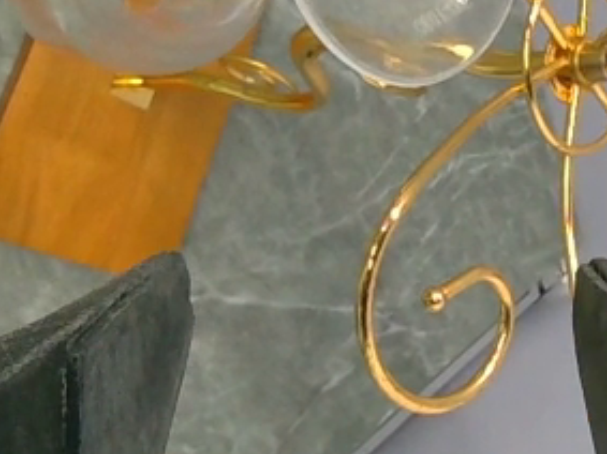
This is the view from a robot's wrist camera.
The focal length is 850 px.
Which is the more faraway one, pixel (x=232, y=288) or pixel (x=578, y=73)? Answer in JSON. Answer: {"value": "pixel (x=232, y=288)"}
For pixel (x=339, y=362) and pixel (x=155, y=165), how much farther from the camera is the first, in inches? Answer in JSON. Answer: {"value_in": 4.9}
What's the 3D distance pixel (x=599, y=20) to pixel (x=578, y=73), in inches? Answer in JSON. Answer: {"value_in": 17.3}
What's the depth to pixel (x=599, y=20), in inches? Answer in JSON. Answer: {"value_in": 25.3}
How far back from the lens is pixel (x=264, y=225), in inches? Answer in JSON. Answer: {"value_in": 22.6}
Distance of pixel (x=303, y=401) from the lens, in inches? Answer in JSON. Answer: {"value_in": 24.0}
